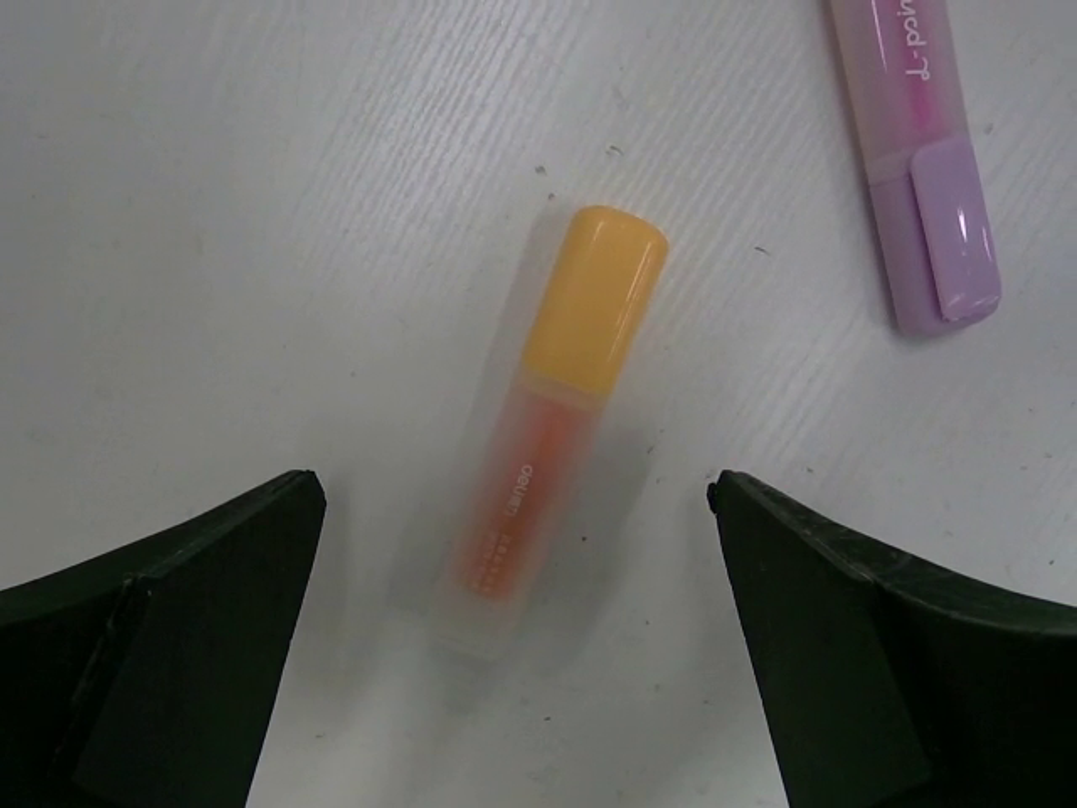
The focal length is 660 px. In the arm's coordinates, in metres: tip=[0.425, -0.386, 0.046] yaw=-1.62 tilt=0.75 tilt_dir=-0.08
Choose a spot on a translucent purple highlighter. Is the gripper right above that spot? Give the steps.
Translucent purple highlighter: at (899, 54)
Going straight down, the gripper lands at: (517, 479)
Offset right in the picture ≈ 0.084 m
Offset up in the picture ≈ 0.094 m
Picture right, in the arm's axes = (cos(yaw), sin(yaw)) = (cos(-1.62), sin(-1.62)) = (-0.049, -0.999)
Picture up, in the arm's axes = (-sin(yaw), cos(yaw)) = (0.999, -0.049)
Move = offset right * picture right + offset up * picture up = 0.084 * (-0.049, -0.999) + 0.094 * (0.999, -0.049) = (0.090, -0.089) m
Goal = tip + move = (0.425, -0.386) + (0.090, -0.089) = (0.515, -0.475) m
Distance to move = sqrt(0.090^2 + (-0.089)^2) = 0.127 m
Lined up (within 0.02 m)? 0.127 >= 0.02, so no
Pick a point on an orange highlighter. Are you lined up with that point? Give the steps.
Orange highlighter: at (611, 260)
Going straight down, the gripper lands at: (517, 479)
Offset right in the picture ≈ 0.021 m
Offset up in the picture ≈ 0.049 m
Picture right, in the arm's axes = (cos(yaw), sin(yaw)) = (cos(-1.62), sin(-1.62)) = (-0.049, -0.999)
Picture up, in the arm's axes = (-sin(yaw), cos(yaw)) = (0.999, -0.049)
Move = offset right * picture right + offset up * picture up = 0.021 * (-0.049, -0.999) + 0.049 * (0.999, -0.049) = (0.048, -0.023) m
Goal = tip + move = (0.425, -0.386) + (0.048, -0.023) = (0.473, -0.409) m
Distance to move = sqrt(0.048^2 + (-0.023)^2) = 0.053 m
Lined up (within 0.02 m)? 0.053 >= 0.02, so no
